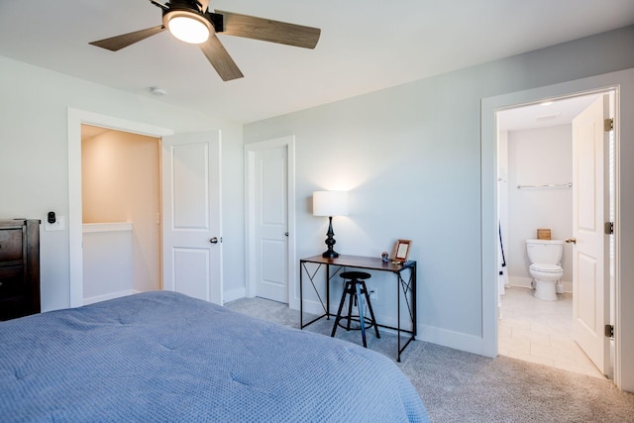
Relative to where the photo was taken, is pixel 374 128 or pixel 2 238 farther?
pixel 374 128

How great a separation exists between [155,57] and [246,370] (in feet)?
7.94

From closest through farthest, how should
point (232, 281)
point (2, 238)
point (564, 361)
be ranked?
point (2, 238), point (564, 361), point (232, 281)

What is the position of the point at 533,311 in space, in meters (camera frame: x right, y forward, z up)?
(2.51, 3.52, -1.16)

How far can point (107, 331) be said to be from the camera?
126 centimetres

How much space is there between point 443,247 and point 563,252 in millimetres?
2863

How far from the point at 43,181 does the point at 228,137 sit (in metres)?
2.00

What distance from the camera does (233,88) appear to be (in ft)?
9.74

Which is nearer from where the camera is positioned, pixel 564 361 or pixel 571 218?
pixel 564 361

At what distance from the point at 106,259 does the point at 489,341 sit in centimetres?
438

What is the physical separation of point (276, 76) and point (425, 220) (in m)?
1.86

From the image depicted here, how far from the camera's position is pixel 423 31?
2008 millimetres

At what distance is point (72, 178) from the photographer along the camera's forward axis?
2.70 meters

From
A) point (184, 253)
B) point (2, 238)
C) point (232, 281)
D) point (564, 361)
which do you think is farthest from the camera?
point (232, 281)

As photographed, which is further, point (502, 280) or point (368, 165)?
point (502, 280)

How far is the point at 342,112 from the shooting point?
326 centimetres

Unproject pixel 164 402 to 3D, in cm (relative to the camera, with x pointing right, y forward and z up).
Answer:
(-40, 79, -50)

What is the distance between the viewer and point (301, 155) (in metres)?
3.60

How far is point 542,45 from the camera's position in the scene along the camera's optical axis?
2188 millimetres

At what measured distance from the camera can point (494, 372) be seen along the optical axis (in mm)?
2213

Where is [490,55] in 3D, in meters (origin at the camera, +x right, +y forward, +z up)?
(1.35, 2.34, 1.20)

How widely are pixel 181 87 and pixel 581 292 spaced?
13.2ft

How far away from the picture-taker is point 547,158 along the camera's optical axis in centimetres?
441
